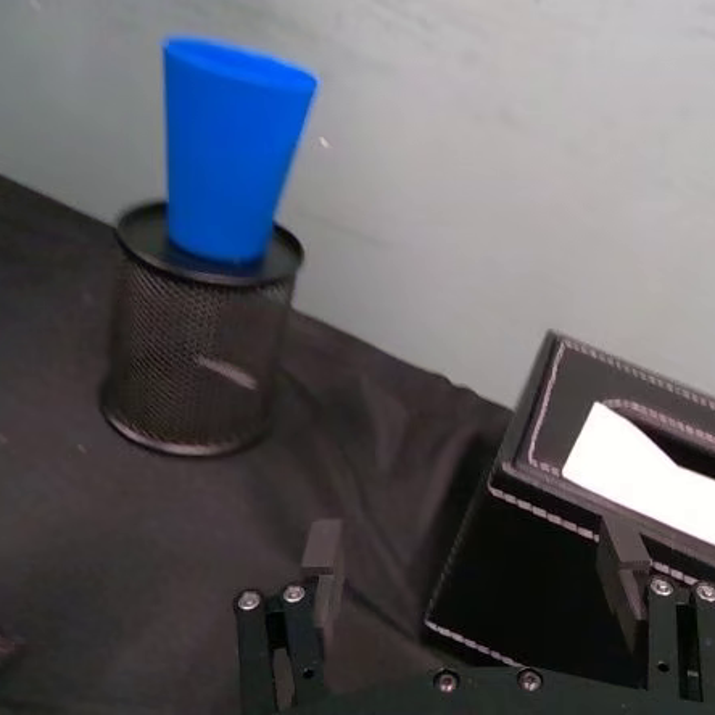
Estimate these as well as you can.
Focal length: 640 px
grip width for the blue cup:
5.0 centimetres
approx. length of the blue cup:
9.3 centimetres
